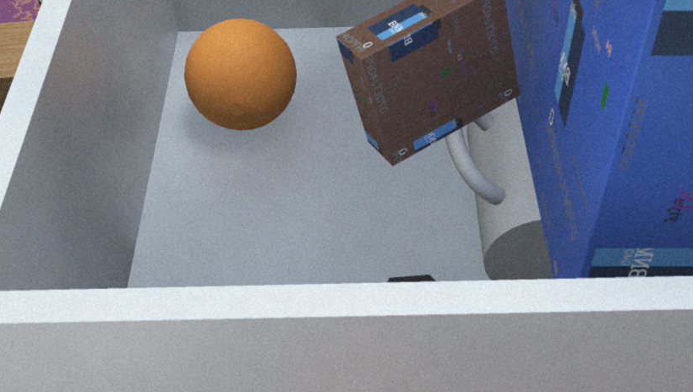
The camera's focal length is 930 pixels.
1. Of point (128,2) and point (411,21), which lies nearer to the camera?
point (411,21)
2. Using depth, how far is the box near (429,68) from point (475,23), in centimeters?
3.2
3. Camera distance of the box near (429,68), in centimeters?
46.6
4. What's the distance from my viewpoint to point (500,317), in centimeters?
31.7
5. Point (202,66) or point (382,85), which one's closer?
point (382,85)
